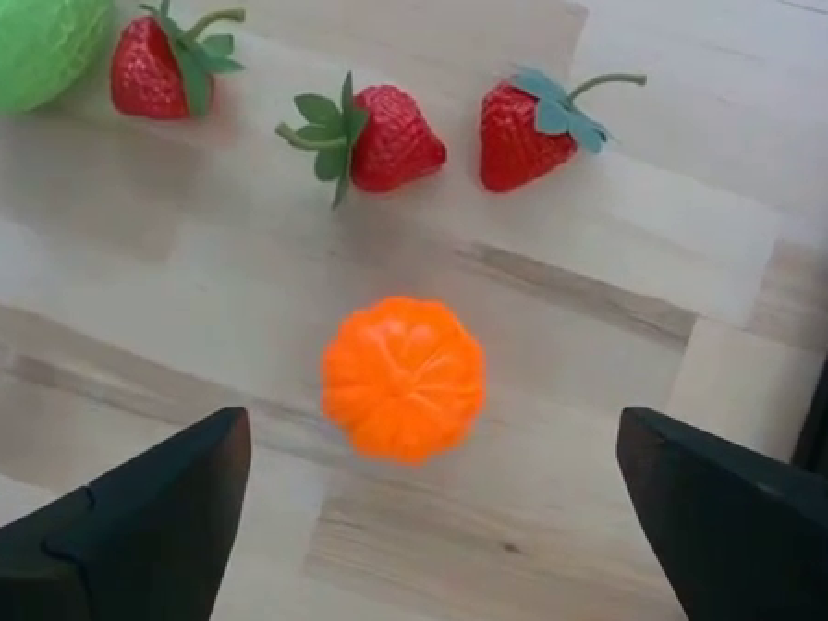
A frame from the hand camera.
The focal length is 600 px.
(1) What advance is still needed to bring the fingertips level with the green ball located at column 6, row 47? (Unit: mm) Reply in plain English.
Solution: The forward offset of the green ball located at column 6, row 47 from the gripper's fingertips along the gripper's axis is 92 mm.
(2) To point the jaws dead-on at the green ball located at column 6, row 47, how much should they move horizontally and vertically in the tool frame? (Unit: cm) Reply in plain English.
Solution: The sideways and vertical offset from the gripper's axis to the green ball located at column 6, row 47 is 12.2 cm to the left and 7.2 cm up.
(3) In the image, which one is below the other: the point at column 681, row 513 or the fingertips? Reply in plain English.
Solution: The point at column 681, row 513 appears below the fingertips in the image.
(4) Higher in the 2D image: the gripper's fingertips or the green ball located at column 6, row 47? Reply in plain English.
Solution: In the 2D image, the green ball located at column 6, row 47 appears higher than the gripper's fingertips.
